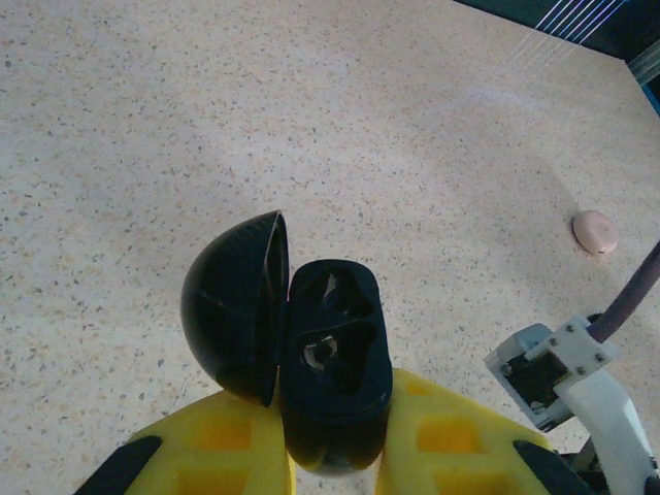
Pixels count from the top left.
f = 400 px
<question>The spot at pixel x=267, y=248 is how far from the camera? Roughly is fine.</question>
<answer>3 in</answer>
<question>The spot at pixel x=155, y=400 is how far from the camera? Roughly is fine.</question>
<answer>8 in</answer>
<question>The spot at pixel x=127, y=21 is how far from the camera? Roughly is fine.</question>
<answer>12 in</answer>
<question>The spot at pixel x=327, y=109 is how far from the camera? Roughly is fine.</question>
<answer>14 in</answer>
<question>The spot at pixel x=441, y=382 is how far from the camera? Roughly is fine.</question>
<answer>11 in</answer>
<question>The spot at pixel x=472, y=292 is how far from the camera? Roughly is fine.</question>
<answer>13 in</answer>
